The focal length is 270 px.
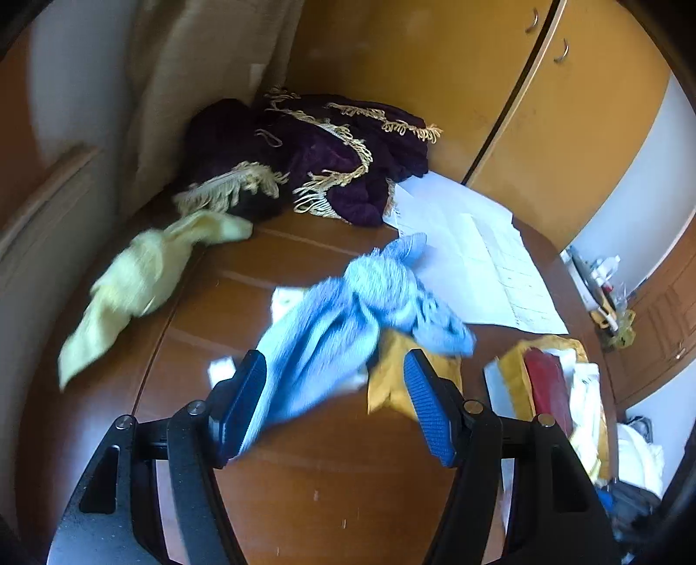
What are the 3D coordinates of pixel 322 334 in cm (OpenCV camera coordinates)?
(-0.7, 2.8, 14.8)

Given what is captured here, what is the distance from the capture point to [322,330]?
0.484 ft

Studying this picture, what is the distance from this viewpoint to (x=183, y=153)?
0.205 metres

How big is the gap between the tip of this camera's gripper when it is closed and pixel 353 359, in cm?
2.5

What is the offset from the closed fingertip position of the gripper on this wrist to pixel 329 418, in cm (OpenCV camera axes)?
(-0.3, 5.3, 2.9)

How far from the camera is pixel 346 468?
0.141 m

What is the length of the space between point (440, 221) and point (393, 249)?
0.172m

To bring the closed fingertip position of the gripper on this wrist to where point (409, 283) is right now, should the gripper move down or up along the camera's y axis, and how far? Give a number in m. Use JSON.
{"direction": "up", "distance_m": 0.036}

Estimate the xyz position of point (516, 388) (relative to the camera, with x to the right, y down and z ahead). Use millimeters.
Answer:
(142, 81, 163)

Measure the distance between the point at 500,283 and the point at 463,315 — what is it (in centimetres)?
10.0

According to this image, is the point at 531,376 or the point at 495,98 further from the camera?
the point at 495,98

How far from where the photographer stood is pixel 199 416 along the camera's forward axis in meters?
0.067

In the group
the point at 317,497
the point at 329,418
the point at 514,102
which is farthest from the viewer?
the point at 514,102

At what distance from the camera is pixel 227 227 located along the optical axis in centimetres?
21.3

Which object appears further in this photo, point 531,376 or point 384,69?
point 384,69

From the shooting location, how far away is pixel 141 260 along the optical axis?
13.6 centimetres

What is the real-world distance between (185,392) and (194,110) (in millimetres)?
237

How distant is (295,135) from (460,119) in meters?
0.332

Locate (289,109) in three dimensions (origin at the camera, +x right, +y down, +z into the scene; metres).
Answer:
(-0.059, -0.230, 0.294)

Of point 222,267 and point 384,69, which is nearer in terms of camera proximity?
point 222,267

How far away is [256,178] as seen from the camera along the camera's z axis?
0.714ft

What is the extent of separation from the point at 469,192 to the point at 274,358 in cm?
49.1

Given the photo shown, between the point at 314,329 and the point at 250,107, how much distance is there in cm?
31.8

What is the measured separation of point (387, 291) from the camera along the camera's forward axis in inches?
6.67

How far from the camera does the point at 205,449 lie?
58mm

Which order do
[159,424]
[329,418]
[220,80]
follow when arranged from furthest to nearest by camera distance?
1. [220,80]
2. [329,418]
3. [159,424]

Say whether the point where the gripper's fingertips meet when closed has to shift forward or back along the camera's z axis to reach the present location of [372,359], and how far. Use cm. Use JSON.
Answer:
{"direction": "forward", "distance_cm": 4.4}
